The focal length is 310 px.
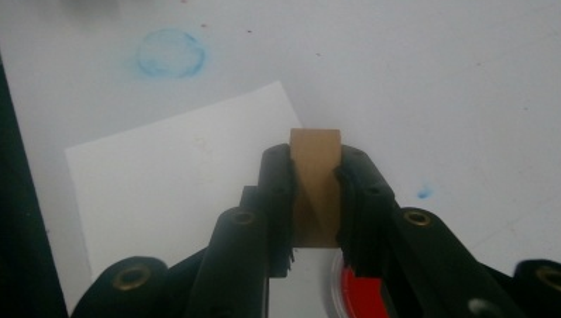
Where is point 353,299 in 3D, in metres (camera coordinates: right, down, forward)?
(0.041, 0.078, 0.169)

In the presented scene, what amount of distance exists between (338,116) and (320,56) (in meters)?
0.05

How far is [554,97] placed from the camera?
0.26 meters

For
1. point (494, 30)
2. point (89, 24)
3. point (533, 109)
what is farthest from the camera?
point (494, 30)

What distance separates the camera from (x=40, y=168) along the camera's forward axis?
18.9 centimetres

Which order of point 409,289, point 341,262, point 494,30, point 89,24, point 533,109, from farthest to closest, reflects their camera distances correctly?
point 494,30
point 533,109
point 89,24
point 341,262
point 409,289

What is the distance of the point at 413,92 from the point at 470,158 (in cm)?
6.6

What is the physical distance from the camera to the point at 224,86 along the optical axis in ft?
0.74

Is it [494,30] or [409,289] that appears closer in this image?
[409,289]

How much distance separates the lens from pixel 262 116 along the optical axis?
0.22 metres

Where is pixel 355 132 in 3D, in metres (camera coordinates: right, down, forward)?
(0.055, -0.019, 0.223)

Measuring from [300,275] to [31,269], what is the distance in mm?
150

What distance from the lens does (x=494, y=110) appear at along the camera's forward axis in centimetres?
24.7

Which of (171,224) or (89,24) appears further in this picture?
(89,24)

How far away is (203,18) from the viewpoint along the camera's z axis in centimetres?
24.4

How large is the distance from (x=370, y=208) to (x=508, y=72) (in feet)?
0.89

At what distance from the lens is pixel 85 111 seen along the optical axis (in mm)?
205

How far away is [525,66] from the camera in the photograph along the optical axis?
0.880ft

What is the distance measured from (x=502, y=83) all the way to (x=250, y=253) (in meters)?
0.29

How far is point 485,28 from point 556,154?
5.02 inches

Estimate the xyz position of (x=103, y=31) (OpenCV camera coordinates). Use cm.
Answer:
(-13.1, -9.5, 22.9)

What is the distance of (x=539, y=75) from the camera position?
0.27 meters

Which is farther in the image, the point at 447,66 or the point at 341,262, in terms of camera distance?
the point at 447,66
